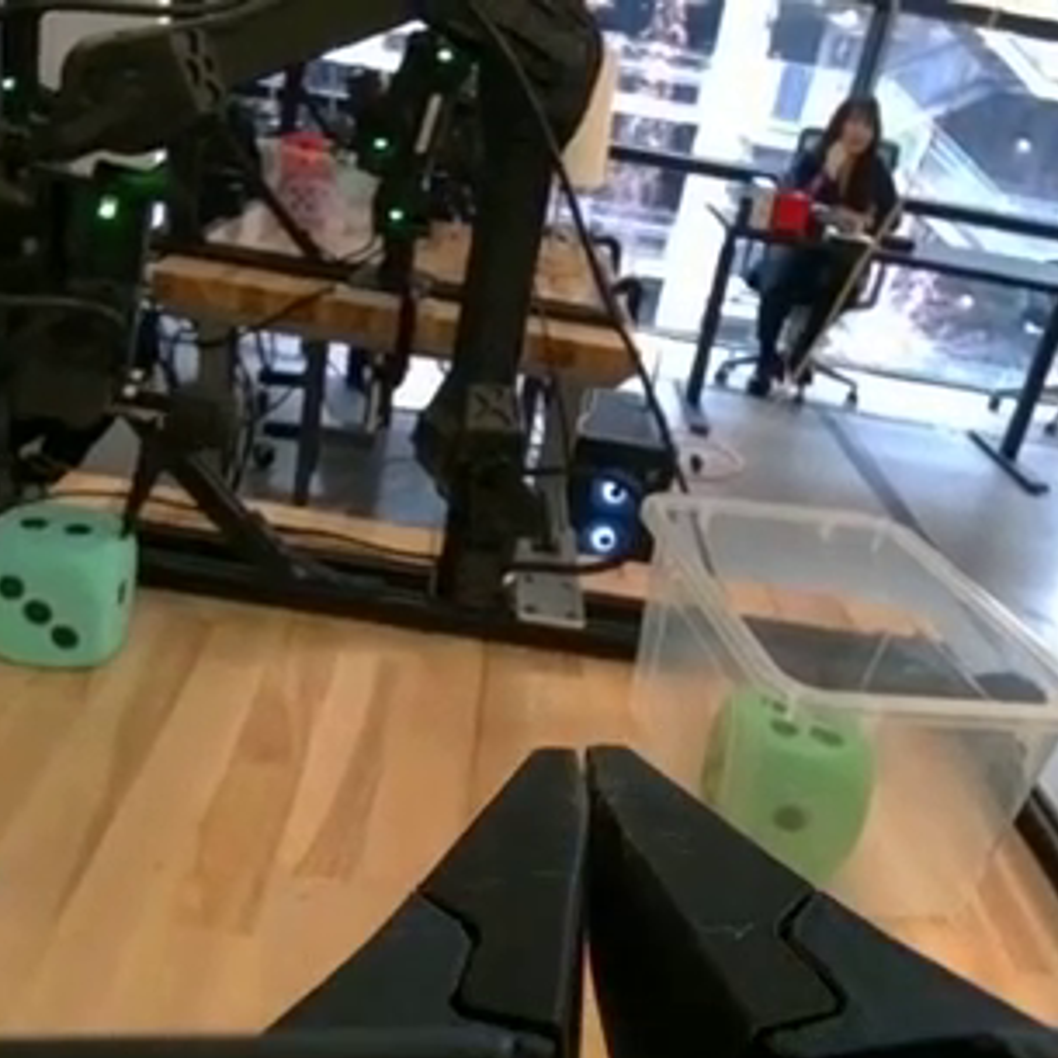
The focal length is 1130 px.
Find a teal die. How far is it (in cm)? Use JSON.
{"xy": [53, 577], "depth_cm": 67.4}
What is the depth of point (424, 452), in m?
0.796
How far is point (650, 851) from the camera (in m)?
0.083
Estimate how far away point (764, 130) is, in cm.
450.4
